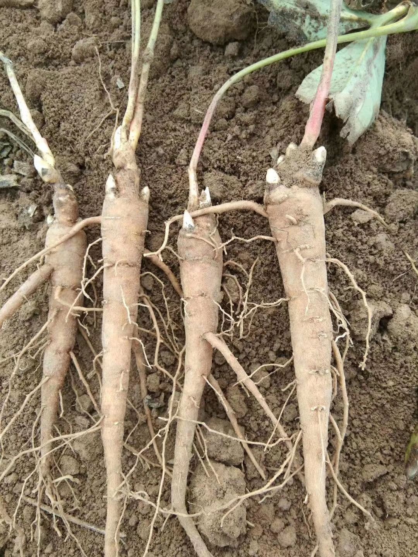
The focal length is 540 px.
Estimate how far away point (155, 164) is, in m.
0.341
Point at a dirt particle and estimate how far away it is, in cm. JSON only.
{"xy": [216, 499], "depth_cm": 29.7}
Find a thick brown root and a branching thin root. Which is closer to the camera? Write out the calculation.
Thick brown root: at (59, 311), depth ~ 33.3 cm
Branching thin root: at (364, 303), depth ~ 30.2 cm
Compare the depths: 30.2 < 33.3
Closer to the camera: branching thin root
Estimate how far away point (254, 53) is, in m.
0.351
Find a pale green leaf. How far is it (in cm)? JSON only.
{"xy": [353, 85], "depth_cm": 31.4}
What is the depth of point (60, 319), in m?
0.334
